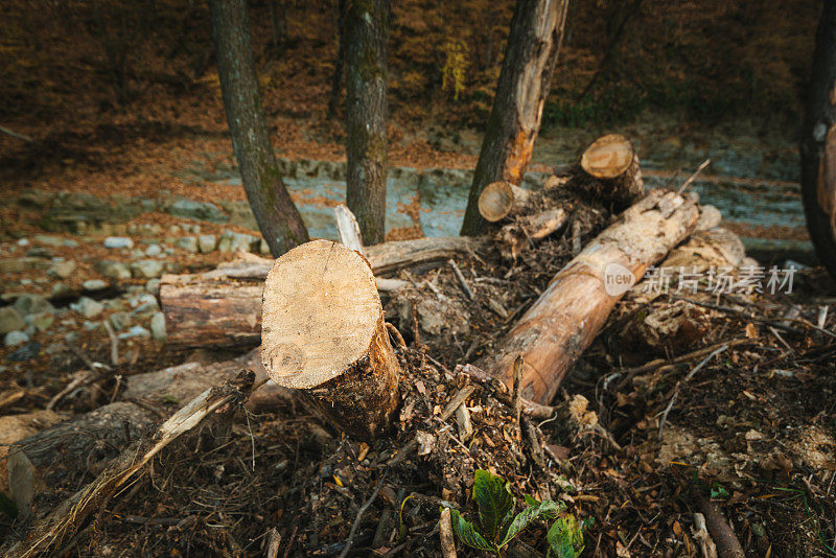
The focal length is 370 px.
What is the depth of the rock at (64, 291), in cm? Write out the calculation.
Edge pixels: (49, 295), (75, 291)
Real span ≈ 35.3 cm
Apparent span = √((75 - 49)² + (295 - 291)²) = 26 px
Depth = focal length · real span / apparent span = 370 · 35.3 / 26 = 502.3 cm
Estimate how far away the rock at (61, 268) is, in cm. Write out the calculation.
Edge pixels: (48, 269), (75, 269)
Real span ≈ 39.9 cm
Apparent span = 75 - 48 = 27 px
Depth = focal length · real span / apparent span = 370 · 39.9 / 27 = 546.8 cm
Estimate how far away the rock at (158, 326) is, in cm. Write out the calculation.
Edge pixels: (157, 311), (160, 340)
Real span ≈ 35.7 cm
Apparent span = √((160 - 157)² + (340 - 311)²) = 29 px
Depth = focal length · real span / apparent span = 370 · 35.7 / 29 = 455.5 cm
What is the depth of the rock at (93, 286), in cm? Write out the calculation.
Edge pixels: (82, 286), (109, 284)
Real span ≈ 39.1 cm
Apparent span = √((109 - 82)² + (286 - 284)²) = 27 px
Depth = focal length · real span / apparent span = 370 · 39.1 / 27 = 535.8 cm
